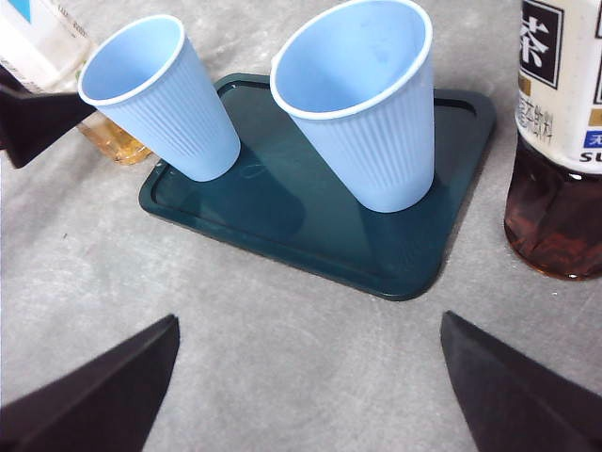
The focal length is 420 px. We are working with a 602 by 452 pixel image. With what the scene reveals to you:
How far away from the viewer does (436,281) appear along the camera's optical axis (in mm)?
252

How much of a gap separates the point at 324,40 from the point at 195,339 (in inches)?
8.24

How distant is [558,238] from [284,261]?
0.163m

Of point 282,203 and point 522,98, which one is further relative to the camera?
point 282,203

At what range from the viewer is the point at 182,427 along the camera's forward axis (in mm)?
264

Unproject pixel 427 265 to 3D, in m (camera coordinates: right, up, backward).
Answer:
(0.071, -0.024, -0.252)

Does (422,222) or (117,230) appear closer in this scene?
(422,222)

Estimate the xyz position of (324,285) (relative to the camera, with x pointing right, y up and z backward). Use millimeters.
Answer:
(10, -40, -277)

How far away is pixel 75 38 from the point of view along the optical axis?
1.113 feet

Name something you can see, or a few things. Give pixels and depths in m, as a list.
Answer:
- dark bottle [559, 142]: 0.144 m

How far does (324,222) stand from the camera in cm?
29.7

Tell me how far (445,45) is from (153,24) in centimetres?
22.4

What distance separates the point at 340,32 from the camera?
0.792ft

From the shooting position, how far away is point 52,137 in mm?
327

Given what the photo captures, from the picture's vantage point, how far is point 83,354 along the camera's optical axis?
320mm

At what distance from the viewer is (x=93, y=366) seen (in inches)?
3.60

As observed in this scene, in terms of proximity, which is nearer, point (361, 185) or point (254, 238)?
point (361, 185)

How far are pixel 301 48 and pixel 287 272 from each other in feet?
0.469
